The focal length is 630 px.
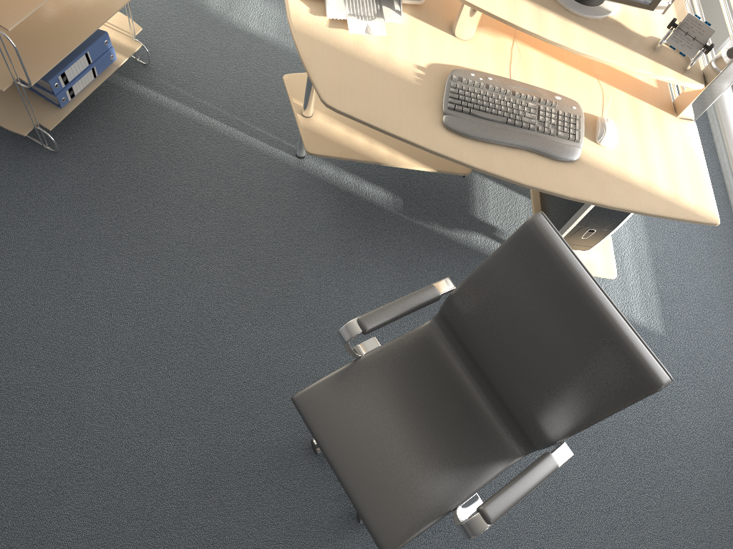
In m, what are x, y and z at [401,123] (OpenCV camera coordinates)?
(0.11, -0.47, 1.96)

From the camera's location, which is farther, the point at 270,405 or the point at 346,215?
the point at 346,215

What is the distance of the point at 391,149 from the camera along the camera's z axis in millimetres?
2479

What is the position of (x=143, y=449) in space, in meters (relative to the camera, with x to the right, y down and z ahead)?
(-0.74, 0.58, 2.11)

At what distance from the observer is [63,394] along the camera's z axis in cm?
214

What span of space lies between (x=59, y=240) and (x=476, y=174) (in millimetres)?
1743

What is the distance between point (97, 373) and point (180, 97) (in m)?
1.24

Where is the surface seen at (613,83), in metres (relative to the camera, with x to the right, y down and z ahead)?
(0.86, -0.67, 2.21)

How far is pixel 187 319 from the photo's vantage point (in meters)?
2.33

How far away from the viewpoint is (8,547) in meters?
1.93

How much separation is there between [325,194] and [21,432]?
1.41m

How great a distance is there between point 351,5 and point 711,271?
1984mm

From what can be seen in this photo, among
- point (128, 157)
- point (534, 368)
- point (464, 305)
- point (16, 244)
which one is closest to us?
point (534, 368)

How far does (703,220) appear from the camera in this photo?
2025 mm

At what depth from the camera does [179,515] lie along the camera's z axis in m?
2.05

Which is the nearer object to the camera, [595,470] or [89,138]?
[595,470]

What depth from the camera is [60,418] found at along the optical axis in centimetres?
211

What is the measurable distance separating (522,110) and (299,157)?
1030 millimetres

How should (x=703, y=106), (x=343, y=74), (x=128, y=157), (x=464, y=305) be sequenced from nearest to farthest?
(x=464, y=305)
(x=343, y=74)
(x=703, y=106)
(x=128, y=157)

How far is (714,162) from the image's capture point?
3168mm

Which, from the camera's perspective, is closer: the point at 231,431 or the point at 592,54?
the point at 592,54

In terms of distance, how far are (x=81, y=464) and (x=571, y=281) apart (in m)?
1.63

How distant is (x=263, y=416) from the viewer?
2232mm
